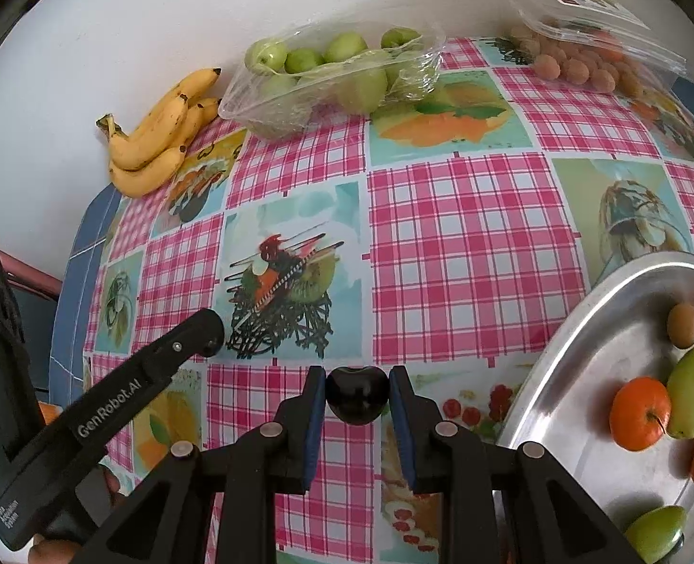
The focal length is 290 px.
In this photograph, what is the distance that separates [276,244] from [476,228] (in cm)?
13.0

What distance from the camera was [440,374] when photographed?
13.6 centimetres

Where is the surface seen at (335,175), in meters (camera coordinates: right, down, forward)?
(-0.008, -0.076, 0.198)

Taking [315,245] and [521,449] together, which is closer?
[521,449]

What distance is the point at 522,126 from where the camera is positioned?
0.159 metres

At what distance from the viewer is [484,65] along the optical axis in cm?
19.7

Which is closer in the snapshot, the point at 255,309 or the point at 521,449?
the point at 521,449

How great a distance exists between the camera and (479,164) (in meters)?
0.163

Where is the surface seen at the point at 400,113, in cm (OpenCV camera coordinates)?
(4.1, -13.4, 20.1)

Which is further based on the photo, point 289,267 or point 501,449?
point 289,267

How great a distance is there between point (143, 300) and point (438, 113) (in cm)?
31.9

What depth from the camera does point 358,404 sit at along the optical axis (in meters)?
0.111

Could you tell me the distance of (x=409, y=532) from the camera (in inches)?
4.38

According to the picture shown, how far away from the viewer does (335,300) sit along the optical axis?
0.559ft

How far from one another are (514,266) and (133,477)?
1.238ft

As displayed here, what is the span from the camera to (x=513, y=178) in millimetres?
153

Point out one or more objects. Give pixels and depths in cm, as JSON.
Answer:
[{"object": "steel tray", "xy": [589, 316], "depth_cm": 9.0}]

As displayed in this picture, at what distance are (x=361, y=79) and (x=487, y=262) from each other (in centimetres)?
14.9
